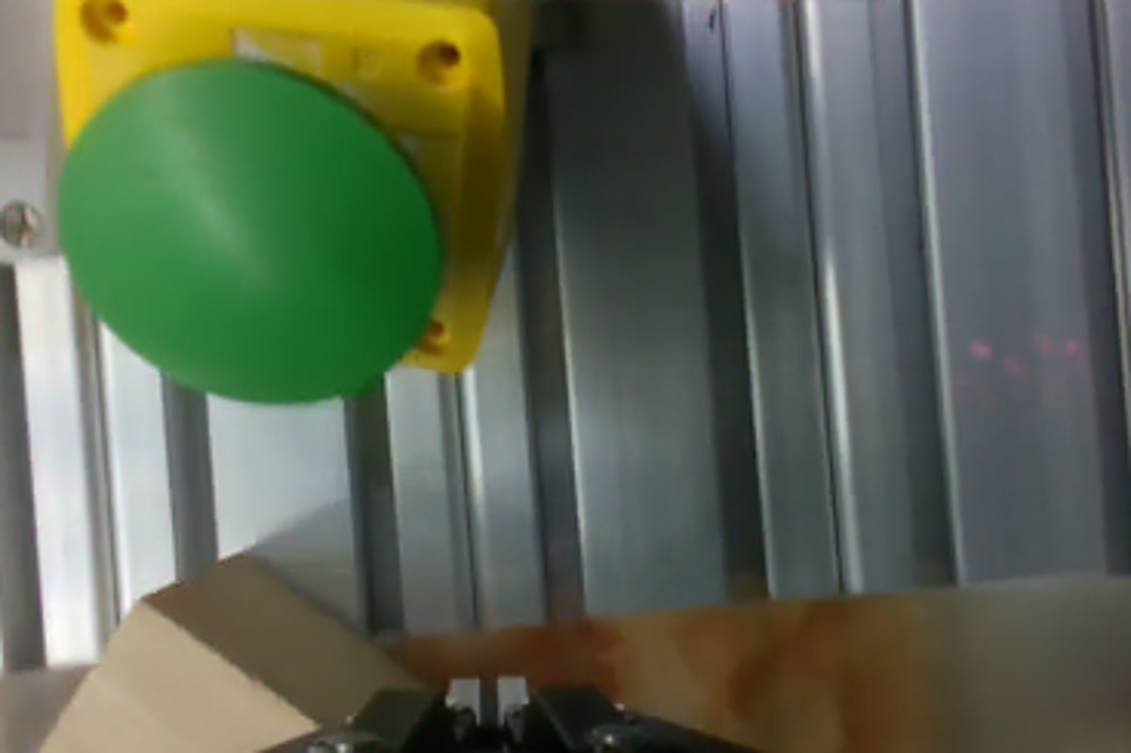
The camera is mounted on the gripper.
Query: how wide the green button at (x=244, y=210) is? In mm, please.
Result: 58 mm
